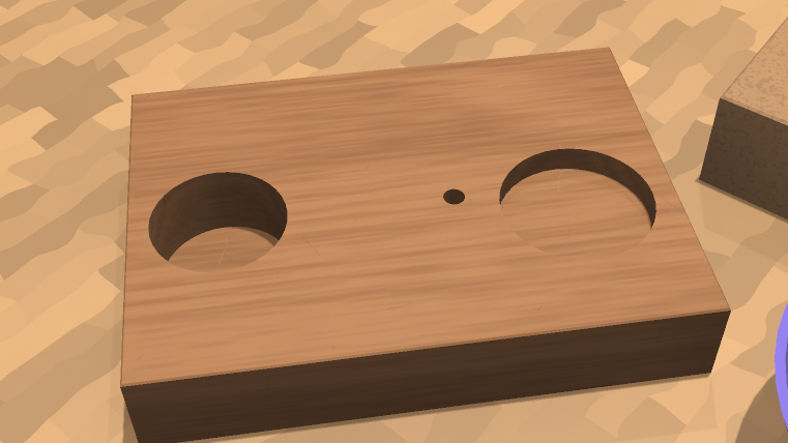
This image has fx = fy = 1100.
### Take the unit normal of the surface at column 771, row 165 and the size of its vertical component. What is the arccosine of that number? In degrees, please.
About 90 deg.

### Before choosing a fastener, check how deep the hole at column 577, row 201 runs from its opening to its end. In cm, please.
About 0.9 cm.

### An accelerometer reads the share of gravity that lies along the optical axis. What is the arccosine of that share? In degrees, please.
About 44 deg.

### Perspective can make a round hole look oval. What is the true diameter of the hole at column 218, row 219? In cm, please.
About 4.0 cm.

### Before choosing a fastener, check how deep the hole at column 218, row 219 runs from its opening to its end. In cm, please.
About 2.4 cm.

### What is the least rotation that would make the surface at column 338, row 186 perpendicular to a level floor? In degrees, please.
About 90 deg.

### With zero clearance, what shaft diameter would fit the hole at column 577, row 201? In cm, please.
About 4.5 cm.

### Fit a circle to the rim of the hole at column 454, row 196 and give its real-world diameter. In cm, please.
About 0.6 cm.

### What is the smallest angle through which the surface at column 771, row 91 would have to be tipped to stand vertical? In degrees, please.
About 90 deg.

